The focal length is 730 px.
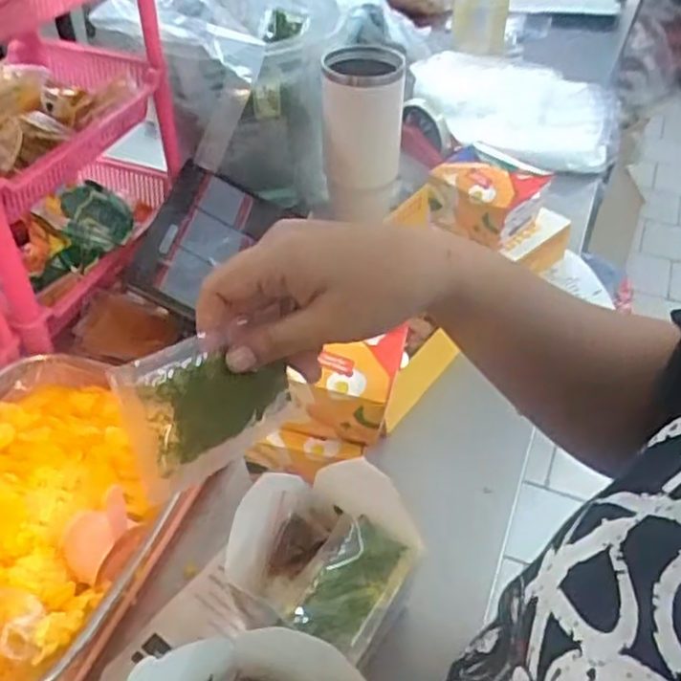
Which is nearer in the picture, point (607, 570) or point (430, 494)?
point (607, 570)

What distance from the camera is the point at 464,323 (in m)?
0.377

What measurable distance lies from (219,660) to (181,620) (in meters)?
0.098

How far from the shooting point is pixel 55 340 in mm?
752

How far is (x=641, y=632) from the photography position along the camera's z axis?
0.228 m

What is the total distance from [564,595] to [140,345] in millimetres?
607

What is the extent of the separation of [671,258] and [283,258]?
7.664ft

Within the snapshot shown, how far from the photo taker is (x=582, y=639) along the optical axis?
0.242 m

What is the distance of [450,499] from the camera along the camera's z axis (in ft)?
2.139

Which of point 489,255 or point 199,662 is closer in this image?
point 489,255

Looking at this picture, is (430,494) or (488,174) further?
(488,174)

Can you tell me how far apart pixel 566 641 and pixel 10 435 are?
49.2cm

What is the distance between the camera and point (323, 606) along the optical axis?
0.495 meters

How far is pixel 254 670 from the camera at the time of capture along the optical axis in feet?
1.579

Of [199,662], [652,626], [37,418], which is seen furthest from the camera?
[37,418]

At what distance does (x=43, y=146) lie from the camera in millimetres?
756

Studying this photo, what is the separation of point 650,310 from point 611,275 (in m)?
1.098

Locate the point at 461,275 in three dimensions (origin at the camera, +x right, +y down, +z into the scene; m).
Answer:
(0.060, -0.032, 0.363)

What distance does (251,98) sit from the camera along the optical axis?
0.815 meters

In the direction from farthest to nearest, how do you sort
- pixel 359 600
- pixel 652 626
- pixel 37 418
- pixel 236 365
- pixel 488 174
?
pixel 488 174 > pixel 37 418 > pixel 359 600 > pixel 236 365 > pixel 652 626

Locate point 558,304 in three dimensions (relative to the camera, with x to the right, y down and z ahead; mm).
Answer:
(118, -20, 397)

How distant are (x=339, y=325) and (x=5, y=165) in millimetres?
476

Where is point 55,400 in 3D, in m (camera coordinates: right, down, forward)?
(-0.252, 0.053, 0.647)
